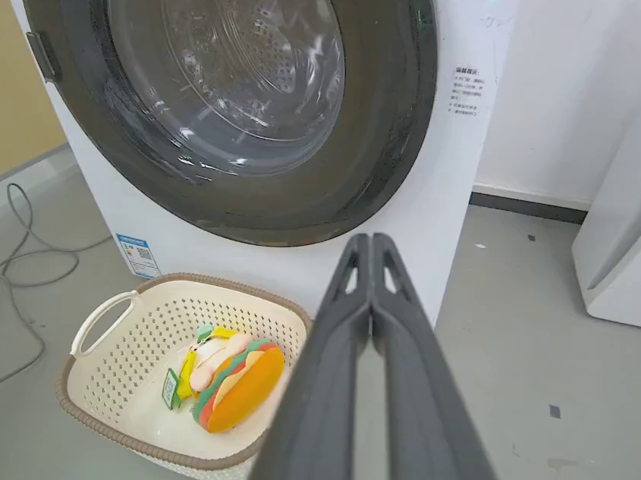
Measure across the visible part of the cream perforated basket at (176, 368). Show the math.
Actual size ≈ 25.3 cm
Edge pixels: (140, 454), (216, 278)
Size in the image = sqrt((216 - 140)^2 + (454 - 278)^2) = 192 px
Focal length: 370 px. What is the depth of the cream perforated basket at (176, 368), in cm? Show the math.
Distance = focal length * actual size / size in the image = 370 * 25.3 / 192 = 48.8 cm
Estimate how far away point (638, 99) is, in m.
0.77
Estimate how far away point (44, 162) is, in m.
1.08
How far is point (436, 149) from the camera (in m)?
0.41
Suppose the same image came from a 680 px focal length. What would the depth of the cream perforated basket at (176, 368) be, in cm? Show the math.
Distance = focal length * actual size / size in the image = 680 * 25.3 / 192 = 89.6 cm
